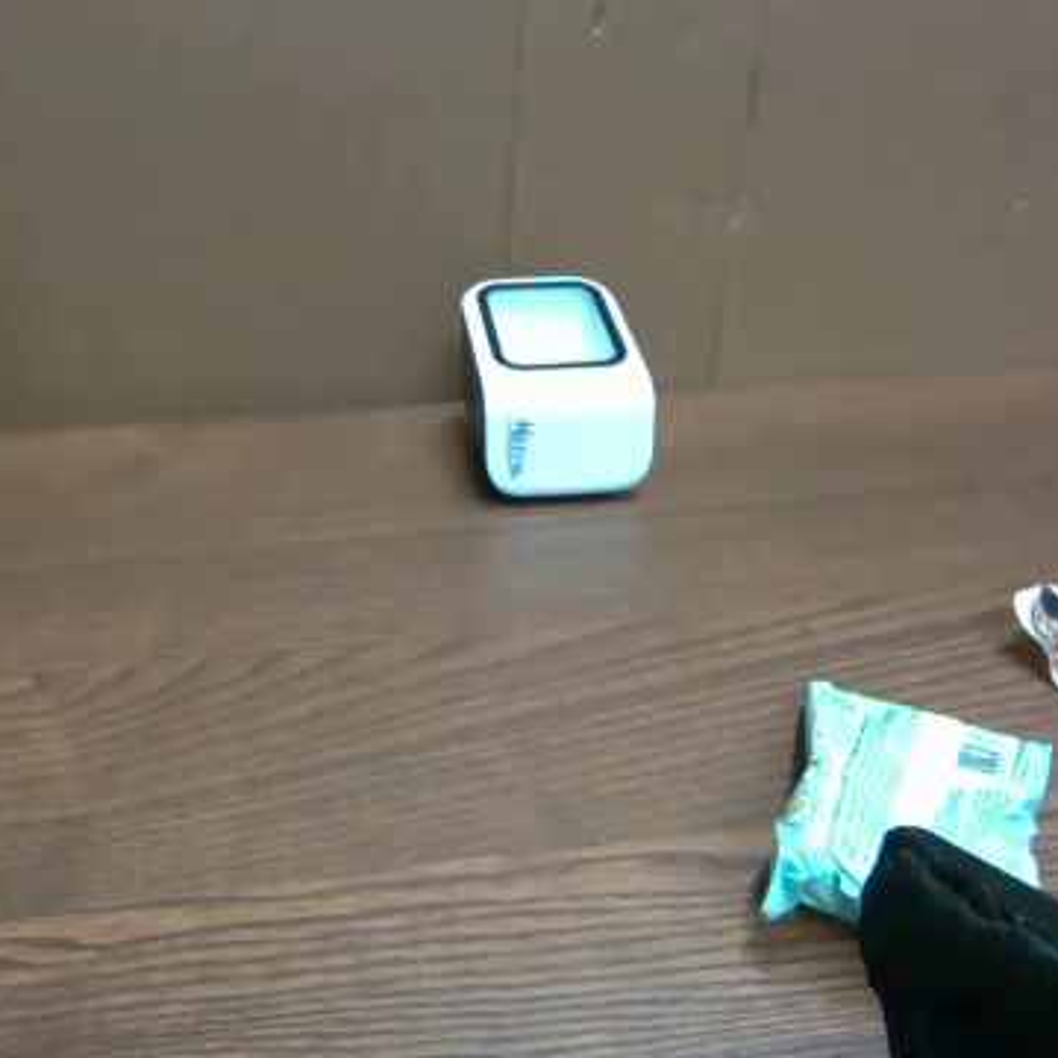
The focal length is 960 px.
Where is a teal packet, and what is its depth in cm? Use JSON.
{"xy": [906, 768], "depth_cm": 30.0}
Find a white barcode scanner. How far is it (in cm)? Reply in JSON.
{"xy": [559, 386], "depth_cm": 48.8}
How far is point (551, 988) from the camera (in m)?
0.27
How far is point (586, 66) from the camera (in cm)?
54.6
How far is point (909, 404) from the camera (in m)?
0.61
